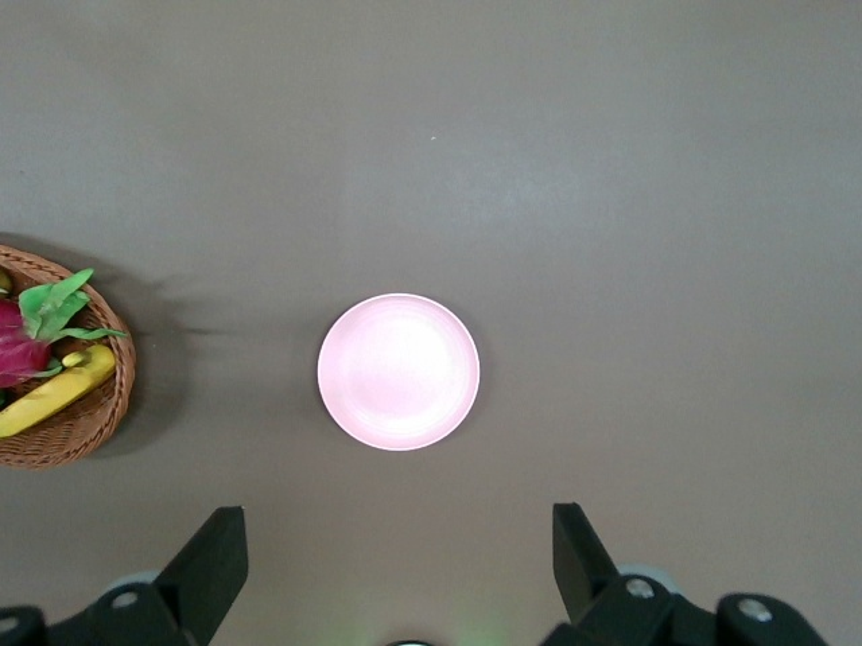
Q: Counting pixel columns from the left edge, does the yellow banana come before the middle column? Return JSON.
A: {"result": "yes"}
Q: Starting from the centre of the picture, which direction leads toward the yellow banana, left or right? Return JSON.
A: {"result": "left"}
